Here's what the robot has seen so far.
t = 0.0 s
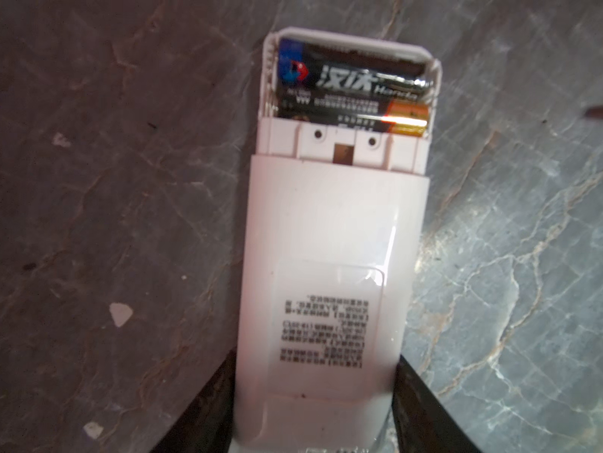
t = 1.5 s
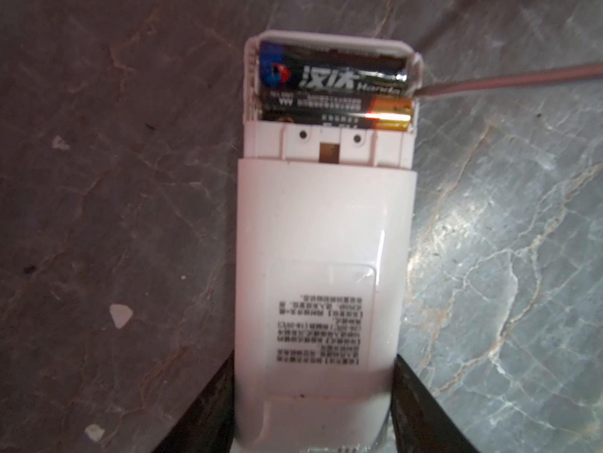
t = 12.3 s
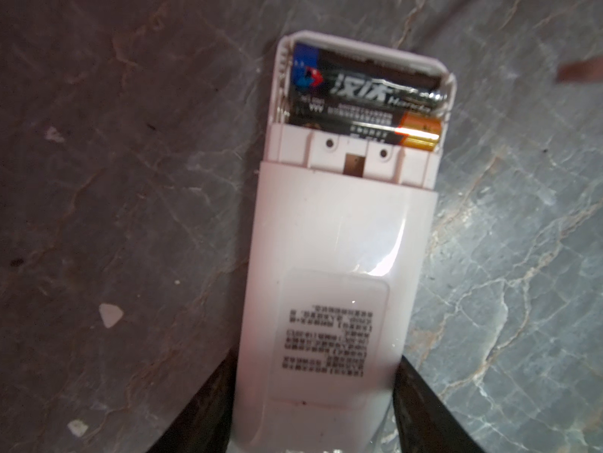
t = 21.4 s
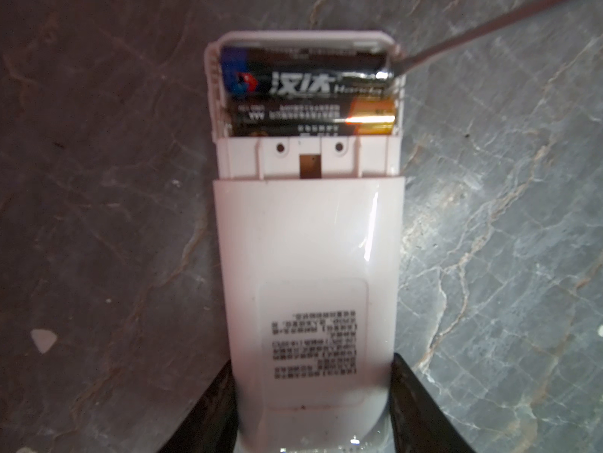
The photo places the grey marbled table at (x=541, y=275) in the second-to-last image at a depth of 4 inches.
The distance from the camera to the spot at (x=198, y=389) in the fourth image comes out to 4 inches.
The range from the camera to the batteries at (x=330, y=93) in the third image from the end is 3 inches.
